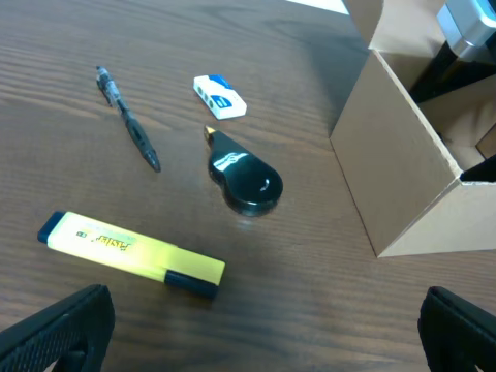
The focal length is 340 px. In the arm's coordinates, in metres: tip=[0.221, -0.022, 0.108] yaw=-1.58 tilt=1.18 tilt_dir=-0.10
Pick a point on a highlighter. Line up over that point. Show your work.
Highlighter: at (73, 234)
Spot straight below the gripper: below the picture
Gap right in the picture ≈ -0.097 m
Gap up in the picture ≈ 0.075 m
Picture right, in the arm's axes = (cos(yaw), sin(yaw)) = (cos(-1.58), sin(-1.58)) = (-0.009, -1.000)
Picture up, in the arm's axes = (-sin(yaw), cos(yaw)) = (1.000, -0.009)
Move = gap right × picture right + gap up × picture up = -0.097 × (-0.009, -1.000) + 0.075 × (1.000, -0.009) = (0.076, 0.096) m
Target = tip + move = (0.221, -0.022) + (0.076, 0.096) = (0.297, 0.074) m
Distance to move = √(0.076² + 0.096²) = 0.122 m
Already lined up (within 0.02 m)? 0.122 ≥ 0.02, so no
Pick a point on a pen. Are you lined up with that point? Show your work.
Pen: at (103, 81)
Spot straight below the gripper: below the picture
Gap right in the picture ≈ -0.129 m
Gap up in the picture ≈ 0.238 m
Picture right, in the arm's axes = (cos(yaw), sin(yaw)) = (cos(-1.58), sin(-1.58)) = (-0.009, -1.000)
Picture up, in the arm's axes = (-sin(yaw), cos(yaw)) = (1.000, -0.009)
Move = gap right × picture right + gap up × picture up = -0.129 × (-0.009, -1.000) + 0.238 × (1.000, -0.009) = (0.239, 0.127) m
Target = tip + move = (0.221, -0.022) + (0.239, 0.127) = (0.460, 0.105) m
Distance to move = √(0.239² + 0.127²) = 0.271 m
Lined up (within 0.02 m)? 0.271 ≥ 0.02, so no
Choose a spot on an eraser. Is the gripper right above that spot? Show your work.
Eraser: at (223, 101)
Spot straight below the gripper: below the picture
Gap right in the picture ≈ -0.018 m
Gap up in the picture ≈ 0.229 m
Picture right, in the arm's axes = (cos(yaw), sin(yaw)) = (cos(-1.58), sin(-1.58)) = (-0.009, -1.000)
Picture up, in the arm's axes = (-sin(yaw), cos(yaw)) = (1.000, -0.009)
Move = gap right × picture right + gap up × picture up = -0.018 × (-0.009, -1.000) + 0.229 × (1.000, -0.009) = (0.229, 0.016) m
Target = tip + move = (0.221, -0.022) + (0.229, 0.016) = (0.450, -0.006) m
Distance to move = √(0.229² + 0.016²) = 0.230 m
Lined up (within 0.02 m)? 0.230 ≥ 0.02, so no
